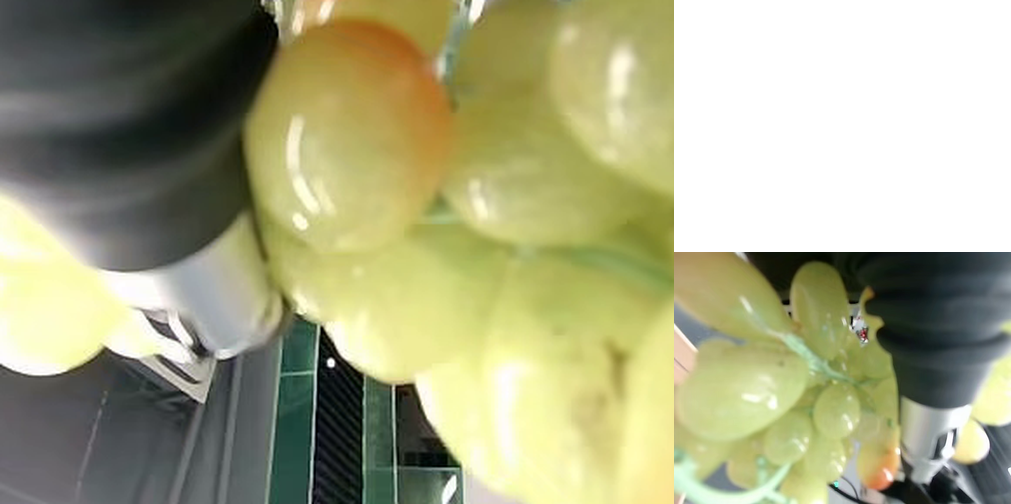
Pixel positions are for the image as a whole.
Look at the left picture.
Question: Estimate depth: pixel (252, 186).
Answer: 8 centimetres.

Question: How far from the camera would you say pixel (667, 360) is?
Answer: 6 centimetres.

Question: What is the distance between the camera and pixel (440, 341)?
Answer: 8 centimetres.

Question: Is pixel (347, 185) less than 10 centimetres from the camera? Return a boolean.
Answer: True

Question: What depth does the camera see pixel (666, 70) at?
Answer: 6 centimetres.

